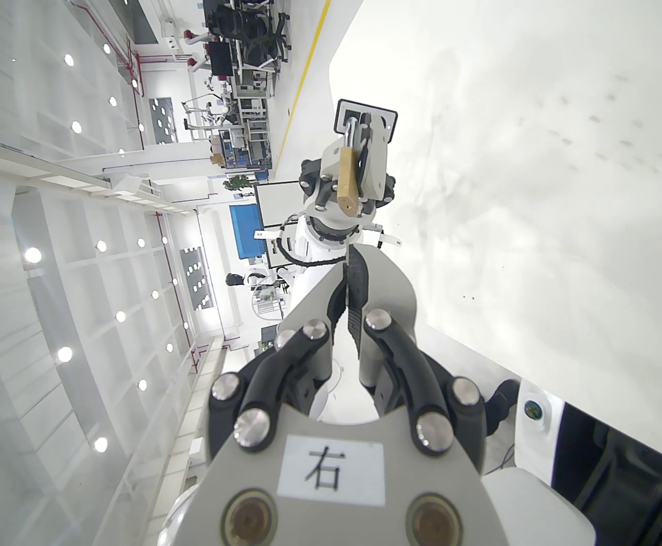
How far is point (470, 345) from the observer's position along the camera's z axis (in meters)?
0.374

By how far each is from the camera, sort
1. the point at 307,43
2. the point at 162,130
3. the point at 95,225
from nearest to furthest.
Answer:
the point at 307,43, the point at 95,225, the point at 162,130

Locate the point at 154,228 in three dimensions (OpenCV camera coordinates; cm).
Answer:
(-424.3, -80.0, 541.9)

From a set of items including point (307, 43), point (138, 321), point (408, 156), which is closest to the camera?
point (408, 156)

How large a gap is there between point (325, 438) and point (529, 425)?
89.3cm

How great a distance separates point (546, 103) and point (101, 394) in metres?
4.974

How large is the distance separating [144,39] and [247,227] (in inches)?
253.50

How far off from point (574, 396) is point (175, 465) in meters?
5.803

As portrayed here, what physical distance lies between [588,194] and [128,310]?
5.631 meters

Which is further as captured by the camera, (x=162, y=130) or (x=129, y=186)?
(x=162, y=130)

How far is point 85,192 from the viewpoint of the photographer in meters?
3.527

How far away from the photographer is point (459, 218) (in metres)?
0.333

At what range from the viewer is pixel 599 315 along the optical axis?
20.8cm

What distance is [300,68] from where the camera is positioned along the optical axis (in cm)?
303.7

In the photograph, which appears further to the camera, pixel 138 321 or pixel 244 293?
pixel 244 293

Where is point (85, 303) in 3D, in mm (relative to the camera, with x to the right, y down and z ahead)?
(-3639, 566, 3227)

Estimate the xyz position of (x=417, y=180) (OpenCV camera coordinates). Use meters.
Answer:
(0.123, -0.132, 0.394)

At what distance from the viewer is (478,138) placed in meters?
0.278

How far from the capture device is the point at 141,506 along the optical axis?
310.7 cm

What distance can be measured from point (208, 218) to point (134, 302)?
91.35 inches

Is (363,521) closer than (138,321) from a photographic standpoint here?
Yes

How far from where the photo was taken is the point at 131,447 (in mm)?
3408

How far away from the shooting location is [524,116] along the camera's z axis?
0.227 m
